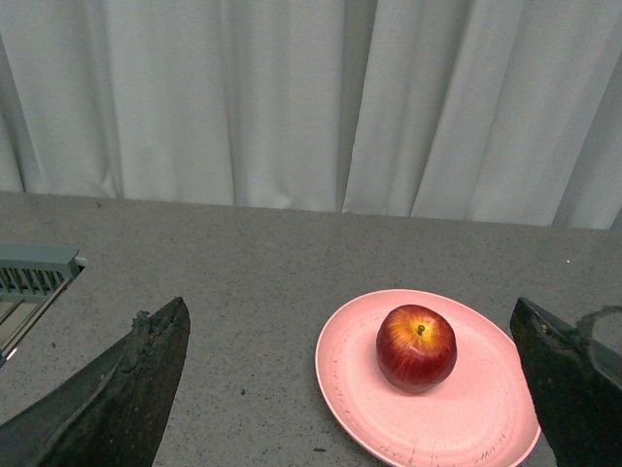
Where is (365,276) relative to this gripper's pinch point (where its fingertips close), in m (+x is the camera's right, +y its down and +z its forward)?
(0.070, 0.036, 0.460)

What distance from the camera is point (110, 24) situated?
0.564 metres

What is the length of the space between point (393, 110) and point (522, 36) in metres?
0.204

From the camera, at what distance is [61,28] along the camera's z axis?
0.572 m

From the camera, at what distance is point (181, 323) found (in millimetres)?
93

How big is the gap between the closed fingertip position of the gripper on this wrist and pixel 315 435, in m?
0.306

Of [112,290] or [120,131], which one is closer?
[112,290]

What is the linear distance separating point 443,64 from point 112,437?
636mm

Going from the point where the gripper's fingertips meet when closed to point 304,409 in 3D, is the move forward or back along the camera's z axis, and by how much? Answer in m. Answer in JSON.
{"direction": "forward", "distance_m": 0.280}

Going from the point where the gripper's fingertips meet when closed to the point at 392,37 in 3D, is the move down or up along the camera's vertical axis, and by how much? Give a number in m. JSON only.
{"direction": "up", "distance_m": 0.304}

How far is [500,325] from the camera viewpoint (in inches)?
19.54

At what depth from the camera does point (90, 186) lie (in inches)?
28.10

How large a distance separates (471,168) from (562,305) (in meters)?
0.253

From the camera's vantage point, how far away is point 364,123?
24.09 inches

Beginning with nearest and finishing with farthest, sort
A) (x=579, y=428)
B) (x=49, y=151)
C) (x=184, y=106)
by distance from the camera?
1. (x=579, y=428)
2. (x=184, y=106)
3. (x=49, y=151)

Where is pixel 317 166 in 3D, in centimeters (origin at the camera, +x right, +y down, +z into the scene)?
(1.2, -12.5, 67.2)

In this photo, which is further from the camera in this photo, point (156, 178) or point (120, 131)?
point (156, 178)

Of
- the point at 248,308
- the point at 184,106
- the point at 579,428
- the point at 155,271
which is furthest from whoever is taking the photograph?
the point at 184,106

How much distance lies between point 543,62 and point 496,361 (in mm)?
440

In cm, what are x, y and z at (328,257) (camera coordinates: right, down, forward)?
(2.7, 2.8, 59.9)

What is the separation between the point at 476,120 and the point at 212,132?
0.426 meters

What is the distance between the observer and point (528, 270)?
0.600 metres

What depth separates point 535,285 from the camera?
57.1 centimetres

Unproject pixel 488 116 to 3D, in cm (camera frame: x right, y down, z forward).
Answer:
(27.7, -19.1, 59.9)

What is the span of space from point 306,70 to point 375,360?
42.6 centimetres

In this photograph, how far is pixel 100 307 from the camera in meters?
0.488

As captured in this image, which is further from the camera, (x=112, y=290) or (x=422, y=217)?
(x=422, y=217)
